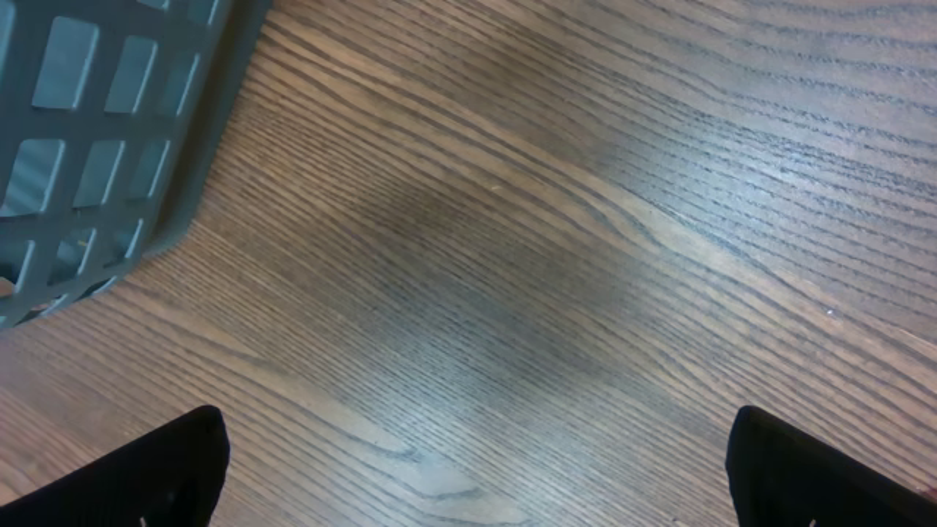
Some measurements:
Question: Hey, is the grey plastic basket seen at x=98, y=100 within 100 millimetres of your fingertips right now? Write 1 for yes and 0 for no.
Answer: 0

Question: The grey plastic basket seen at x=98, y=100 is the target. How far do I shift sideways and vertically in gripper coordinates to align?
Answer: 118 millimetres to the left; 54 millimetres up

